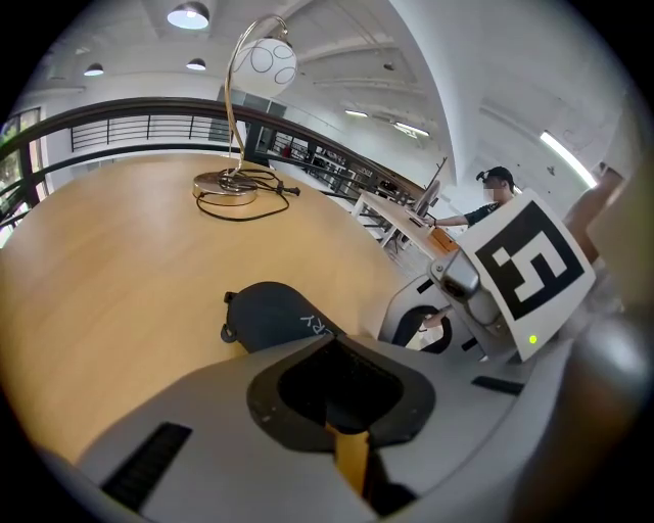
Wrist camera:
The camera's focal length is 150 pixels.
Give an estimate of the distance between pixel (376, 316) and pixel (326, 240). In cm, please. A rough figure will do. 19 centimeters
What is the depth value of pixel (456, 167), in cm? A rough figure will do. 266 centimeters
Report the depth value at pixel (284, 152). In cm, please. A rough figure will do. 449 centimeters
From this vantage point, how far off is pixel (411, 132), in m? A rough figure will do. 3.82 meters
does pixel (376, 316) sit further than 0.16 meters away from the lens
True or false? True
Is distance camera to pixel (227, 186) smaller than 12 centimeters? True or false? False
